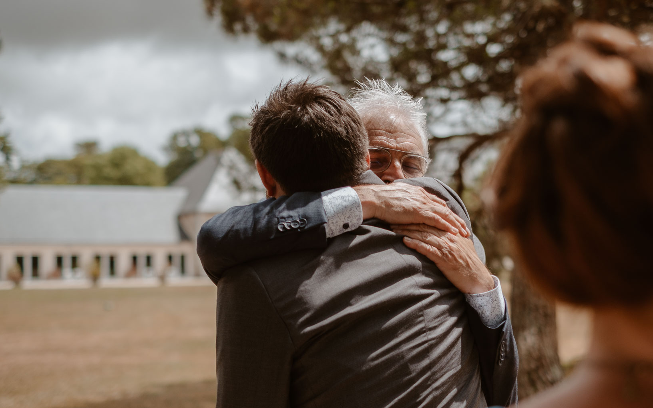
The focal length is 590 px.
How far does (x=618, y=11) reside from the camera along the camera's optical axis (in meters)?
6.14

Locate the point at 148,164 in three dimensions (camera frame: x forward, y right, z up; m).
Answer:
(74.26, -22.03, 4.93)

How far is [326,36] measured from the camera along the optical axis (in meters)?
8.19

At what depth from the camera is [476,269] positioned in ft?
5.84

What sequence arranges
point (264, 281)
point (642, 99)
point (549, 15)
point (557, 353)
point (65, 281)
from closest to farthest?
point (642, 99) → point (264, 281) → point (549, 15) → point (557, 353) → point (65, 281)

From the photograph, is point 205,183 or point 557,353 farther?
point 205,183

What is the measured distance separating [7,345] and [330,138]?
17752 mm

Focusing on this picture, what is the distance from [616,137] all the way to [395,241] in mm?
1075

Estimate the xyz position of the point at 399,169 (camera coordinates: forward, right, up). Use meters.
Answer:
(2.32, 0.29, 0.14)

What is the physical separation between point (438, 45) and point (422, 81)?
1.83 ft

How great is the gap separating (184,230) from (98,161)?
2659cm

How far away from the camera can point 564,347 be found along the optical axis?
15635mm

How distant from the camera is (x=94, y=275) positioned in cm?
4244

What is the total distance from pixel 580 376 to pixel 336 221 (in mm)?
907

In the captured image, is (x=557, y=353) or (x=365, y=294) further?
(x=557, y=353)

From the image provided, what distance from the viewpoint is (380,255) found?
1.68 meters

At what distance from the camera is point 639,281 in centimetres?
71

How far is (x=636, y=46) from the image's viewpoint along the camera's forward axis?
2.42 feet

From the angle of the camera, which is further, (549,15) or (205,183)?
(205,183)

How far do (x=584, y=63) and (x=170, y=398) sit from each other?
36.5 ft

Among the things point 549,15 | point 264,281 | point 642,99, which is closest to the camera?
point 642,99

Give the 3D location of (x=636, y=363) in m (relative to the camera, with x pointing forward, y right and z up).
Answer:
(0.75, 0.40, -0.21)

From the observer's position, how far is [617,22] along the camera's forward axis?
614 cm
